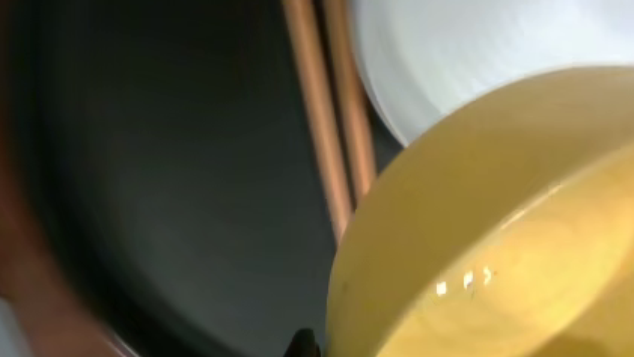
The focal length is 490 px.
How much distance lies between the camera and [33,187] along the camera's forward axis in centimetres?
22.9

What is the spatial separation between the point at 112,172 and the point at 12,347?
108mm

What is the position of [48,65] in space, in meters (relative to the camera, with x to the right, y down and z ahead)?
(-0.120, -0.051, 0.223)

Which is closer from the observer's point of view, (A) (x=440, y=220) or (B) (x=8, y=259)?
(A) (x=440, y=220)

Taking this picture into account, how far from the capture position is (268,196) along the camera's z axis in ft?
0.81

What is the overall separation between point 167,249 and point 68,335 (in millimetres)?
75

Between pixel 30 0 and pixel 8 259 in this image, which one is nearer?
pixel 30 0

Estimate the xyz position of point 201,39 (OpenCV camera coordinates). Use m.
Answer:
(-0.053, -0.064, 0.227)

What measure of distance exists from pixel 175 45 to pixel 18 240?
127 mm

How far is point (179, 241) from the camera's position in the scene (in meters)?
0.25

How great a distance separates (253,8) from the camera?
22.5 centimetres

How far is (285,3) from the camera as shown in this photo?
8.82 inches

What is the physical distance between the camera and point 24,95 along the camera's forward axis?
223mm

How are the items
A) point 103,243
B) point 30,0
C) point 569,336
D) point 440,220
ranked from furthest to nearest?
point 103,243 > point 30,0 > point 569,336 > point 440,220

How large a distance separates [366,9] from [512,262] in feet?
0.44

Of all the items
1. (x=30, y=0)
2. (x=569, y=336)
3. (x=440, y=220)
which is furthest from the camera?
(x=30, y=0)

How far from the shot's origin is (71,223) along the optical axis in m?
0.24

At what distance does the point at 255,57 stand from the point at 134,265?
12.2 centimetres

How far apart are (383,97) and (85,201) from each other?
0.502 feet

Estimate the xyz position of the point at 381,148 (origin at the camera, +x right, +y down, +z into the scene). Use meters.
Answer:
(0.032, -0.015, 0.242)

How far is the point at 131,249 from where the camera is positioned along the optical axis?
0.824 feet

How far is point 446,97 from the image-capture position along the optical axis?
0.780 ft

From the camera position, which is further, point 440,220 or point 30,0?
point 30,0
